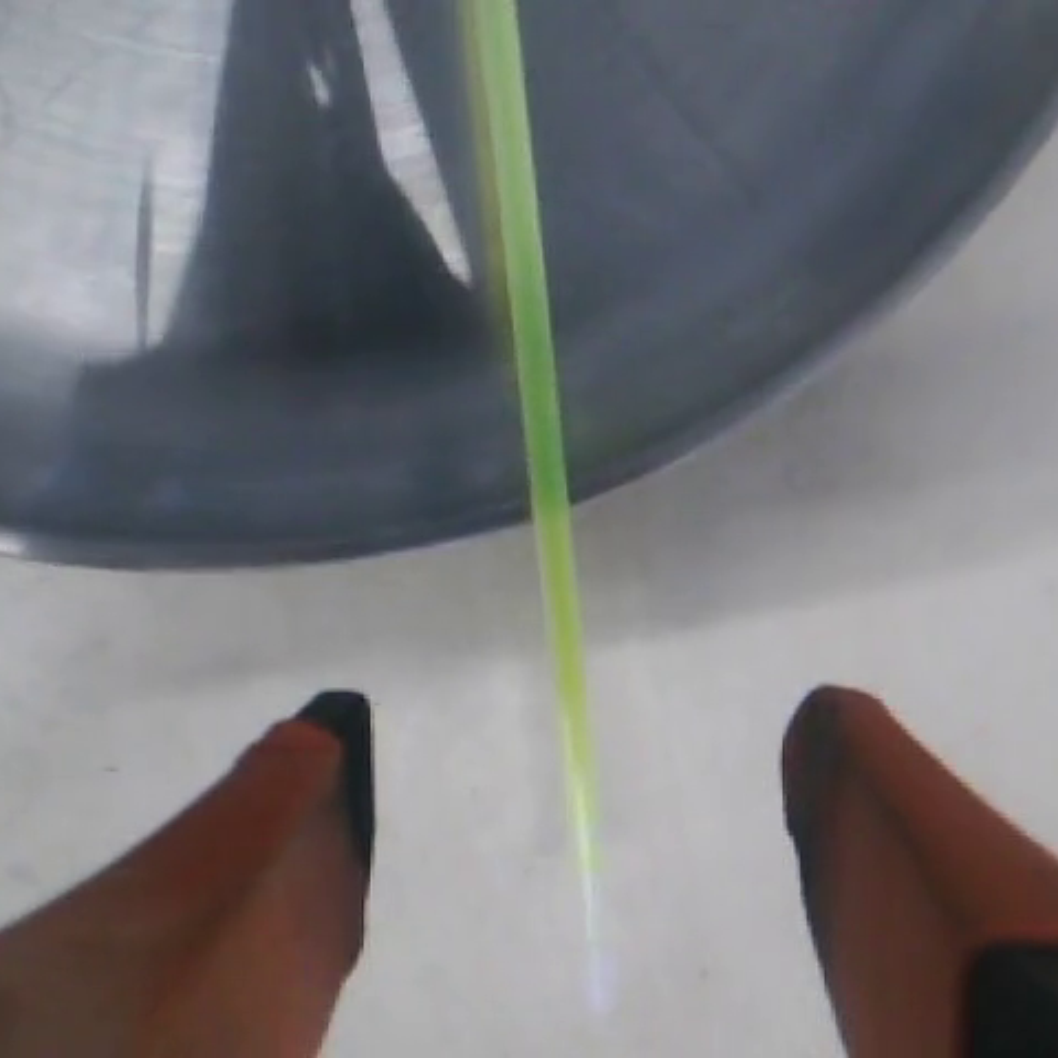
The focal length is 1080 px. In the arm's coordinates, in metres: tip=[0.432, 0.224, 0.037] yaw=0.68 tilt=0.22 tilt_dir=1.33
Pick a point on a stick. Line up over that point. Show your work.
Stick: pixel (527, 353)
Where the gripper would land: (530, 606)
Offset right in the image ≈ -0.002 m
Offset up in the image ≈ 0.041 m
Image right, in the arm's axes = (cos(yaw), sin(yaw)) = (cos(0.68), sin(0.68)) = (0.778, 0.629)
Image up, in the arm's axes = (-sin(yaw), cos(yaw)) = (-0.629, 0.778)
Move = offset right · image right + offset up · image up = -0.002 · (0.778, 0.629) + 0.041 · (-0.629, 0.778) = (-0.027, 0.031) m
Goal = tip + move = (0.432, 0.224) + (-0.027, 0.031) = (0.405, 0.255) m
Length of the move = √((-0.027)² + 0.031²) = 0.041 m
Lined up before moving (within 0.02 m)? 0.041 ≥ 0.02, so no
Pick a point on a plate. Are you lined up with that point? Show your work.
Plate: pixel (891, 221)
Where the gripper would land: (530, 606)
Offset right in the image ≈ 0.051 m
Offset up in the image ≈ 0.062 m
Image right, in the arm's axes = (cos(yaw), sin(yaw)) = (cos(0.68), sin(0.68)) = (0.778, 0.629)
Image up, in the arm's axes = (-sin(yaw), cos(yaw)) = (-0.629, 0.778)
Move = offset right · image right + offset up · image up = 0.051 · (0.778, 0.629) + 0.062 · (-0.629, 0.778) = (0.001, 0.080) m
Goal = tip + move = (0.432, 0.224) + (0.001, 0.080) = (0.433, 0.304) m
Length of the move = √(0.001² + 0.080²) = 0.080 m
Lined up (within 0.02 m)? 0.080 ≥ 0.02, so no
